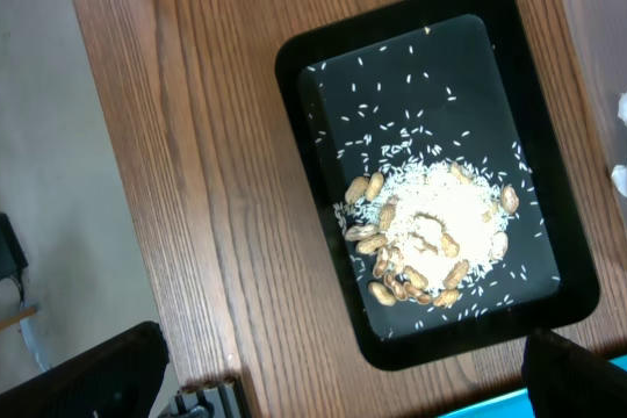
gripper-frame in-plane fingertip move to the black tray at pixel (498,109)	12.9 centimetres to the right; 0.9 centimetres up
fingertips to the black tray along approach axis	25.1 centimetres
